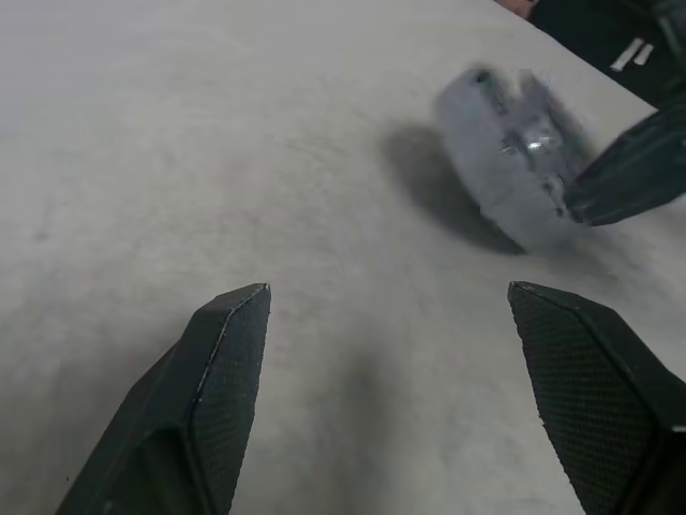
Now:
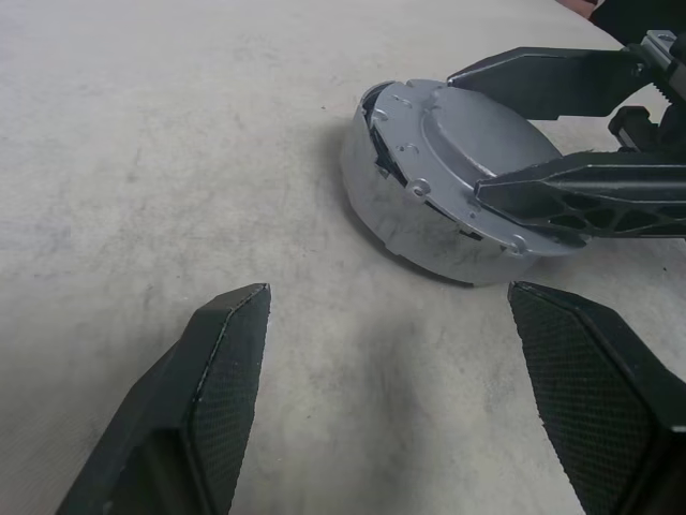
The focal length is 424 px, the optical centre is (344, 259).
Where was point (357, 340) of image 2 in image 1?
[306, 397]
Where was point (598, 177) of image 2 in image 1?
moved
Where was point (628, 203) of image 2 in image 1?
moved
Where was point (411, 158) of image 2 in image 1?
moved
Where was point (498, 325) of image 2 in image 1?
[456, 358]
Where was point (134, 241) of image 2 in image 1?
[46, 313]
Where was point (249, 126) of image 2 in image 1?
[179, 163]
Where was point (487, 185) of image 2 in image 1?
moved
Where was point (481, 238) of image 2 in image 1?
moved
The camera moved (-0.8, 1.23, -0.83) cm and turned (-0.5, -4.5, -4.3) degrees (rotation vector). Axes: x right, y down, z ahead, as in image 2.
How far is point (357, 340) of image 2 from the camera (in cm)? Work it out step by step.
In image 1: (306, 397)
Lens distortion: small
Corrected for the turn = (306, 397) rotated by (0.5, 4.5, 4.3) degrees = (329, 390)
Parallax in y = 390 - 340 = 50 px
Pixels from centre = 390 - 259 = 131 px
Depth = (focal length * move down - pixels from centre * move ahead) / parallax = (424 * 1.23 - 131 * (-0.83)) / 50 = (521.52 - (-108.73)) / 50 = 630.25 / 50 = 12.6 cm
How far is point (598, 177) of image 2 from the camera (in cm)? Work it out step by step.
In image 1: it moved, so can't triangulate
Depth by eye: about 11.7 cm
